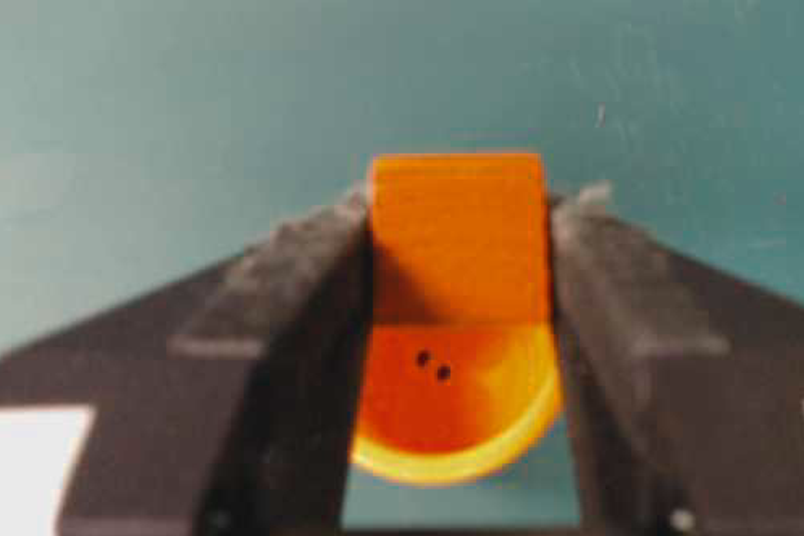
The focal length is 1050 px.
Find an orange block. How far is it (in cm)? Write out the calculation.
Pixel: (460, 218)
Endpoints: (373, 241), (546, 237)
Apparent size = sqrt((546 - 373)**2 + (241 - 237)**2) = 173 px
Physical size ~ 2.3 cm
Depth = focal length * physical size / apparent size = 1050 * 2.3 / 173 = 14.0 cm
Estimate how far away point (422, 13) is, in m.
0.281
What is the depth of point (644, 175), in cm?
26.9
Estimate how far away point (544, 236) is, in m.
0.141
